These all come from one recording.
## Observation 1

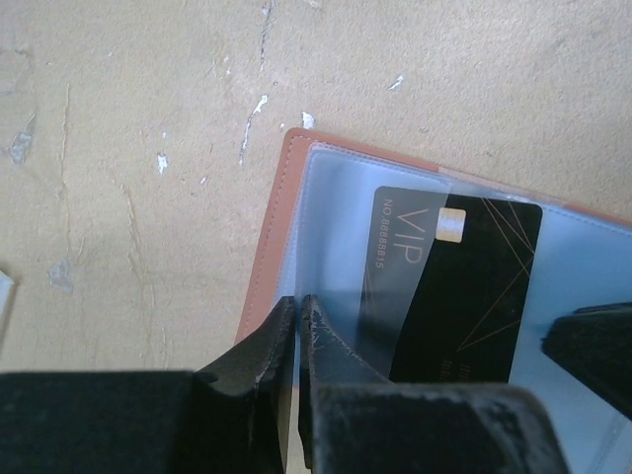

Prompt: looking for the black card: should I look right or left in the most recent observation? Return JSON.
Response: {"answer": "right"}

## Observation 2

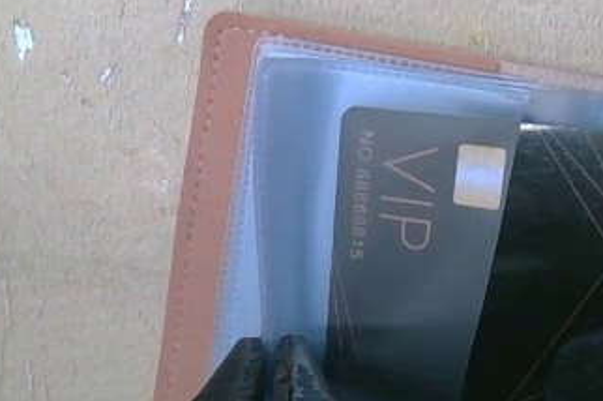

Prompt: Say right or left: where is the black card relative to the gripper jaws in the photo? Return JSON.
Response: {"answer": "right"}

